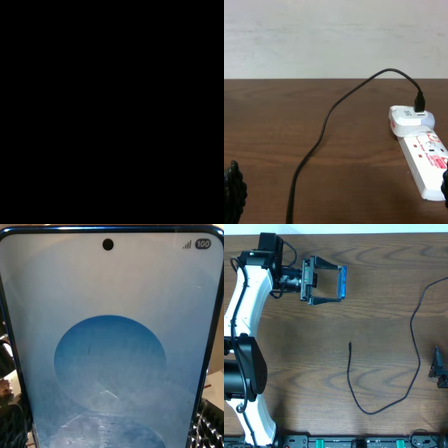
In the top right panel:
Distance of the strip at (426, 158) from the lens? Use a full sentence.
From where the picture was taken, the strip at (426, 158) is about 300 mm away.
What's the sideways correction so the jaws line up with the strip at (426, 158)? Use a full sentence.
The left/right gap between the gripper fingers and the strip at (426, 158) measures 127 mm to the right.
